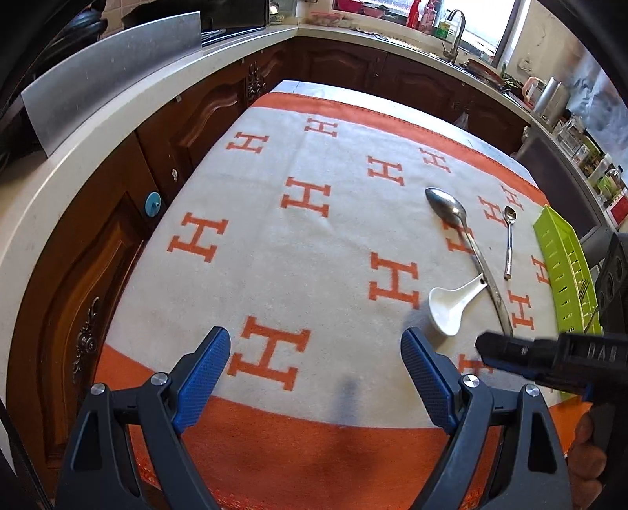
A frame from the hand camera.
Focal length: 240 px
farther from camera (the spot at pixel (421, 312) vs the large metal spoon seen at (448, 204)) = the large metal spoon seen at (448, 204)
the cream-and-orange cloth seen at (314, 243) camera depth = 0.202 meters
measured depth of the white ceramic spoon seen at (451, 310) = 0.176 meters
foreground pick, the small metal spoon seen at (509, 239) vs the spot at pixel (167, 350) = the spot at pixel (167, 350)
